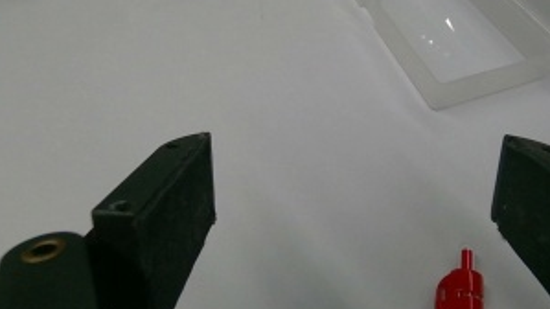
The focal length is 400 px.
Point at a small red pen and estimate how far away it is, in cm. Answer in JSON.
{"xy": [458, 302], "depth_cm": 14.0}
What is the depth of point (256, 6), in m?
0.265
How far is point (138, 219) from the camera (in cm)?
6.4
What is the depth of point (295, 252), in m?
0.163
